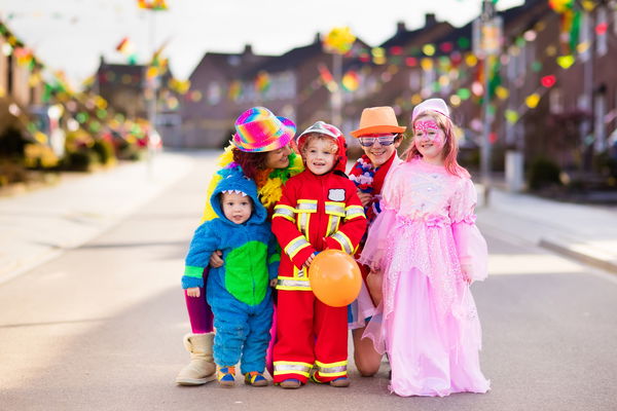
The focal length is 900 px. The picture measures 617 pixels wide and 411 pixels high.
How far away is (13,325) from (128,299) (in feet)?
4.71

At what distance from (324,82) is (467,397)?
200 feet

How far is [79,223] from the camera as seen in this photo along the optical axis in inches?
643

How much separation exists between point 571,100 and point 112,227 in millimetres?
22416

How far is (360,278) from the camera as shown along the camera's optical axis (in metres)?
5.19

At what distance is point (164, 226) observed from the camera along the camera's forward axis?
1609 cm

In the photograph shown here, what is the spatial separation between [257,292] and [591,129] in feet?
81.9

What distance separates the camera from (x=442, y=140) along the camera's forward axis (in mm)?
5551

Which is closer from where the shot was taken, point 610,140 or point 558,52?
point 610,140

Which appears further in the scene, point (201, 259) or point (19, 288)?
point (19, 288)

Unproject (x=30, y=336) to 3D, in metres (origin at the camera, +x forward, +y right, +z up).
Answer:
(7.09, -2.18, -1.03)

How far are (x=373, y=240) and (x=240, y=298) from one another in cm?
92

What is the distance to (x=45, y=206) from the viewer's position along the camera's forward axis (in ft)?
62.8

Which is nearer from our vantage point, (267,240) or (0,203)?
(267,240)

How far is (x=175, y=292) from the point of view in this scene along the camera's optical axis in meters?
9.19

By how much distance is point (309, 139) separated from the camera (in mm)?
5523

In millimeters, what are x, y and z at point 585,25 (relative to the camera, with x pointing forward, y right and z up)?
(31922, 9780, 6369)

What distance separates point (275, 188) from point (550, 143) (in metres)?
23.6

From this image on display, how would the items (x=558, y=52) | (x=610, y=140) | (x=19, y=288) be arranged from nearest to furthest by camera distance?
1. (x=19, y=288)
2. (x=610, y=140)
3. (x=558, y=52)

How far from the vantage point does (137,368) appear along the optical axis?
601 centimetres

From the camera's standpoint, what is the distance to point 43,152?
33406 millimetres

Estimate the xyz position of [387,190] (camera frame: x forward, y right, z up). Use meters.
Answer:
(5.64, 0.49, 0.09)

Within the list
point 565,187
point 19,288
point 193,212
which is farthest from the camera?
point 565,187
